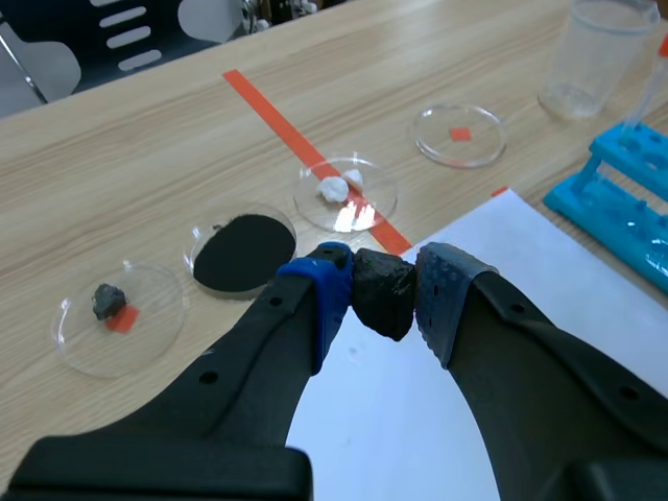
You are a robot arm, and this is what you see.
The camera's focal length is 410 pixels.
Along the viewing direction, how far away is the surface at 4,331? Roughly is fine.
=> ~293 mm
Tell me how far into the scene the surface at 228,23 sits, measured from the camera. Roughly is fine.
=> ~1748 mm
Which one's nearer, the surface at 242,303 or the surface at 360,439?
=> the surface at 360,439
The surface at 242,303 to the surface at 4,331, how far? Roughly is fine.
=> ~171 mm
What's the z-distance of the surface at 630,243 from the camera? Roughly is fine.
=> ~320 mm
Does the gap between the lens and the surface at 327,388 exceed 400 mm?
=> no
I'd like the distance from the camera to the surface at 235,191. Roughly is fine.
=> ~371 mm
